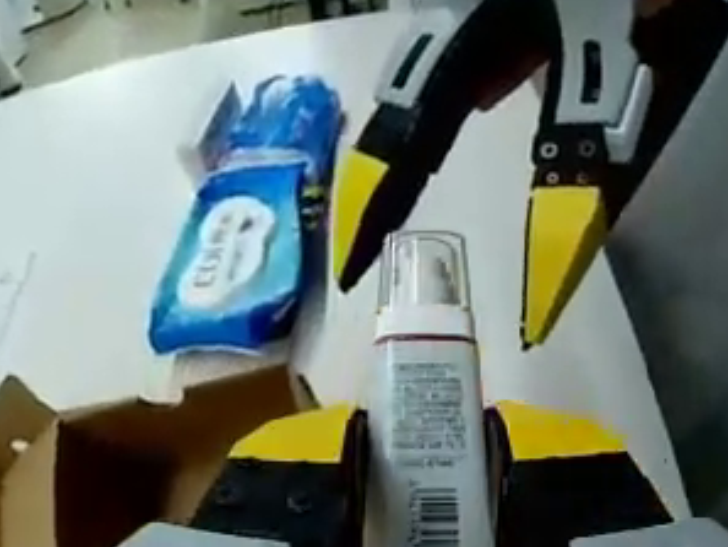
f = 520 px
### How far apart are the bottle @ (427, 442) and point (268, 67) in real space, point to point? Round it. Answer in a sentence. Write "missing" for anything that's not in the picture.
Going straight from the bottle @ (427, 442) to point (268, 67) covers 26 inches.

